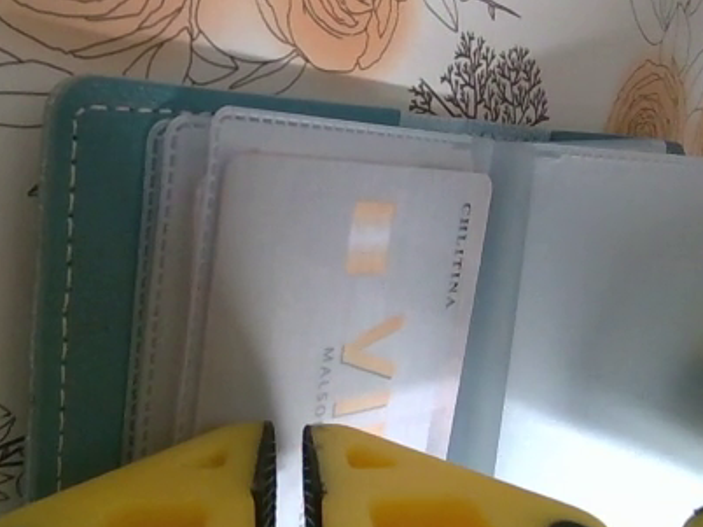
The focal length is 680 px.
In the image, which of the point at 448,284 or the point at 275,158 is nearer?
the point at 275,158

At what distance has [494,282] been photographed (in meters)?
0.126

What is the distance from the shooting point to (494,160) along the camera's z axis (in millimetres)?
122

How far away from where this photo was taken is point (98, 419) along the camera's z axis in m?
0.085

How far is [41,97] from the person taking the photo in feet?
0.250

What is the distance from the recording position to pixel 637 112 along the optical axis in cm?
17.1

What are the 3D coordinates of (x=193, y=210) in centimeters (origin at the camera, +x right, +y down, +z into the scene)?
(-2.0, -0.7, 8.3)

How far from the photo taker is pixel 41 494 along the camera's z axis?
86mm

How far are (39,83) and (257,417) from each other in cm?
5.2

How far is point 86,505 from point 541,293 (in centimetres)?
8.3

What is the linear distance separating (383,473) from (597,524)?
0.069 ft

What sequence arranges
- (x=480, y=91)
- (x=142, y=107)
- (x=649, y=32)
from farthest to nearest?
(x=649, y=32) → (x=480, y=91) → (x=142, y=107)

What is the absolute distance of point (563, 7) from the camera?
142mm

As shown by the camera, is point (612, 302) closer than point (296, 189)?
No

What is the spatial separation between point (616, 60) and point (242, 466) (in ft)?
0.427

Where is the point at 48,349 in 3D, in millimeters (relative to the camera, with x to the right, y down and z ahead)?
(-36, 10, 79)

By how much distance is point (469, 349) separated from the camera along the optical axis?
0.131 m

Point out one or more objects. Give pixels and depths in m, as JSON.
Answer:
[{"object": "card holder", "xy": [88, 274], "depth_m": 0.078}, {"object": "pale greyish-white credit card", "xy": [350, 309], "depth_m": 0.101}]
